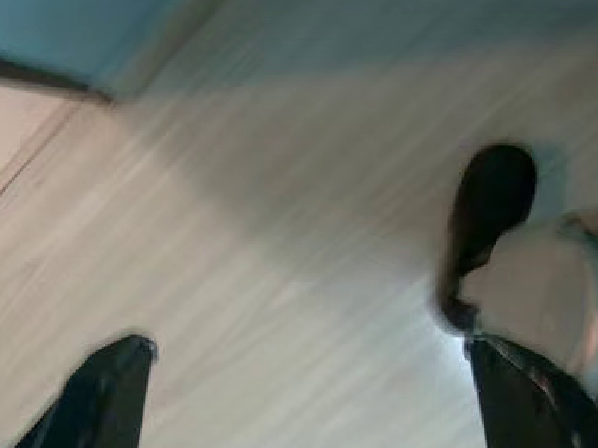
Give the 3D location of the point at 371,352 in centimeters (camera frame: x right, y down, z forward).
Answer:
(7.5, 13.4, 64.6)

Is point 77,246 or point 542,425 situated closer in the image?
point 542,425

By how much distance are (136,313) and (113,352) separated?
611 millimetres

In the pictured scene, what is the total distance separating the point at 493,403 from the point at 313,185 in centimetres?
54.3

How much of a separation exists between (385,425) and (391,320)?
11.3cm

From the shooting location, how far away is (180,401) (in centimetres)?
68.1

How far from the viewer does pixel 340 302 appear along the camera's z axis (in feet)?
2.12

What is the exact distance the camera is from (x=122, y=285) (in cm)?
67.9

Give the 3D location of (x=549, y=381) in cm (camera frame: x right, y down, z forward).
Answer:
(3.6, 2.2, 8.9)

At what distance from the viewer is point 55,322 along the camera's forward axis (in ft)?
2.29

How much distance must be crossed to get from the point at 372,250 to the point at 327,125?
0.445 ft

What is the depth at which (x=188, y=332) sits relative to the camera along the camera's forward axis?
672 mm

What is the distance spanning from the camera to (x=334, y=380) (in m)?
0.65

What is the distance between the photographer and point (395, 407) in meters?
0.65

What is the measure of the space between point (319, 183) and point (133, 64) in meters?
0.22

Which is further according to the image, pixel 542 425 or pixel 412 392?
pixel 412 392

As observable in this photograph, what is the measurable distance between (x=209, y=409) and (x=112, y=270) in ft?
0.62

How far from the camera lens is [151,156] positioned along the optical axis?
2.184 feet

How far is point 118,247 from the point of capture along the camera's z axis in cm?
67.7

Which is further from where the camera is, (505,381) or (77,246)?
(77,246)

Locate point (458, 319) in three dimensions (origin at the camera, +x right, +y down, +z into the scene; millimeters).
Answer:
(163, 98, 641)
